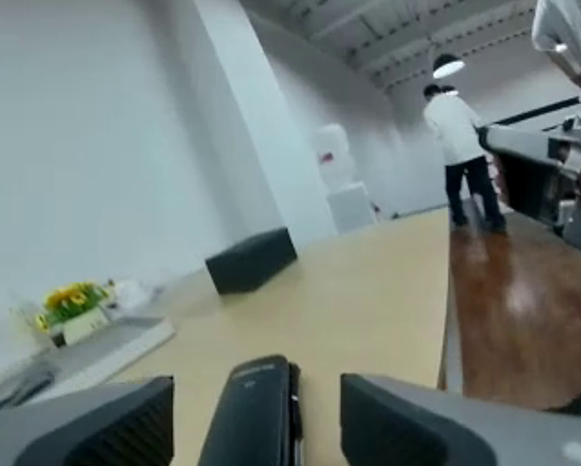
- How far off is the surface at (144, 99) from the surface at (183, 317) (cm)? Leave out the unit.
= 113.0
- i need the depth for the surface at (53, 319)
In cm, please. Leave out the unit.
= 55.0
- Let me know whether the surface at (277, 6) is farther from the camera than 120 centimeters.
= Yes
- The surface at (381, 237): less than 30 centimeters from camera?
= No
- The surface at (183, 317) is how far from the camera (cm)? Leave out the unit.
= 55.4
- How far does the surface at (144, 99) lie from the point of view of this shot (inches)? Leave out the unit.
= 45.3
